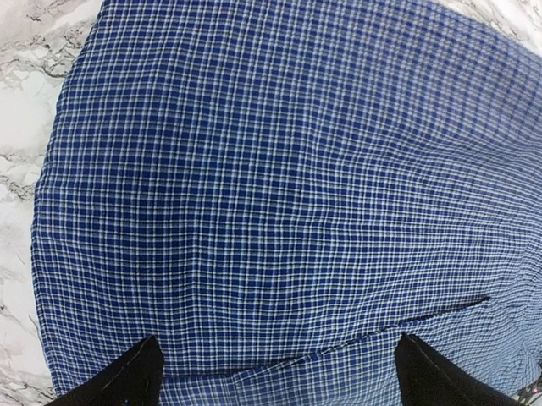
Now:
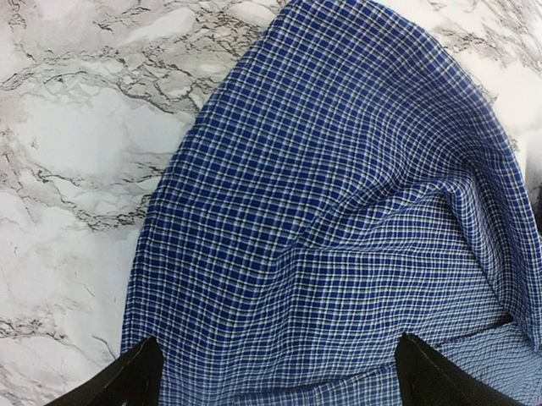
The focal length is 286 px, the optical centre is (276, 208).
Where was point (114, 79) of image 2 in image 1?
[40, 62]
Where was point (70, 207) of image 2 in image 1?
[4, 181]
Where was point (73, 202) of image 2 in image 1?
[6, 176]
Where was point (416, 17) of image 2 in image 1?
out of view
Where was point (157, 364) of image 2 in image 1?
on the gripper
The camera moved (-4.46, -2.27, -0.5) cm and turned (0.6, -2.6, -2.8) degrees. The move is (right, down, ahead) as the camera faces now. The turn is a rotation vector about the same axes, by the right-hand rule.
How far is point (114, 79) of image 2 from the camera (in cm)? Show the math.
Same point in image 1: (40, 62)
Lens distortion: too large to triangulate
Estimated depth ≈ 13.0 cm
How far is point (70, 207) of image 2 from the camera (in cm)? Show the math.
Same point in image 1: (4, 181)
Lens distortion: too large to triangulate
Estimated depth ≈ 13.1 cm
